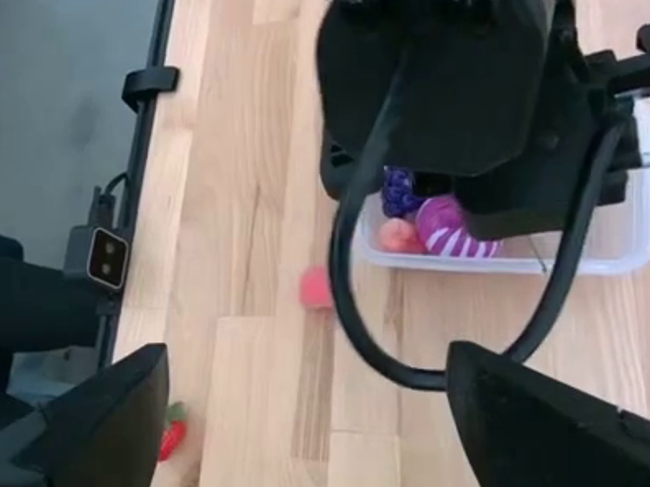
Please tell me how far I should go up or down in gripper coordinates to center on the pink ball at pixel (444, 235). 1.5 inches down
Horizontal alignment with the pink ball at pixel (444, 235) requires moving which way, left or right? right
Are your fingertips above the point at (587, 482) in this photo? yes
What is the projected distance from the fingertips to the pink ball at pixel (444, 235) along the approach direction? 8.7 inches
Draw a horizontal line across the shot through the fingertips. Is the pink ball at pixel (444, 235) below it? no
